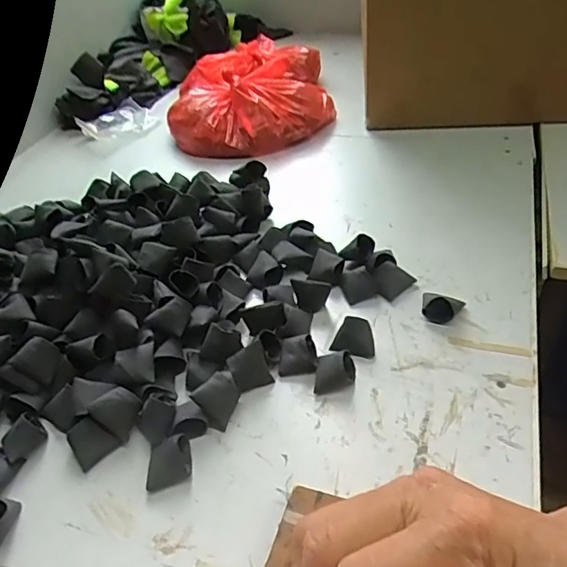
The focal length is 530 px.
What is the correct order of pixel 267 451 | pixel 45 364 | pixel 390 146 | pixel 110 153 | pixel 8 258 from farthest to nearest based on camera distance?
pixel 110 153
pixel 390 146
pixel 8 258
pixel 45 364
pixel 267 451

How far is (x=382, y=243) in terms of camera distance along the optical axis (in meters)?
0.654

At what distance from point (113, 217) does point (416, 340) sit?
0.408m

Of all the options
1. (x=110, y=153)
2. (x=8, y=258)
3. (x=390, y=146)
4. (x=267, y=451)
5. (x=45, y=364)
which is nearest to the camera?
(x=267, y=451)

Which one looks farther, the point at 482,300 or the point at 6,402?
the point at 482,300

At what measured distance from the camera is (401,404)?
48.6 cm

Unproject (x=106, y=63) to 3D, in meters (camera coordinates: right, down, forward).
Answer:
(-0.380, -0.472, 1.146)

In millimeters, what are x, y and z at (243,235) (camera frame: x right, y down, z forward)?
(-51, -61, 676)

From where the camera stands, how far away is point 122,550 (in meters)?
0.412

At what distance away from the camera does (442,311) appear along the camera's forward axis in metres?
0.552

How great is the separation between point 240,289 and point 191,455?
0.210 m

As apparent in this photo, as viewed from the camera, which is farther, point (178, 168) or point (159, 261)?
point (178, 168)

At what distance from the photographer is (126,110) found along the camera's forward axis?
1031mm

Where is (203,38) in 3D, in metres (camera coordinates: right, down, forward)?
(-0.183, -0.562, 1.221)

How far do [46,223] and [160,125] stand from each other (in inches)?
14.77

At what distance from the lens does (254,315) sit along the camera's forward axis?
55.9cm

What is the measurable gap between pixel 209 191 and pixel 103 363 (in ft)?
1.035

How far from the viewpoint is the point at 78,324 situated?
21.99 inches

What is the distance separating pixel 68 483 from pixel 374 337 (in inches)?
12.47

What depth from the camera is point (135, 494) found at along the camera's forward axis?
17.49 inches

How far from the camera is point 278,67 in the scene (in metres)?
0.935

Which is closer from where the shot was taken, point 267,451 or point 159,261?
point 267,451

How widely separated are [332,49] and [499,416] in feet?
3.720
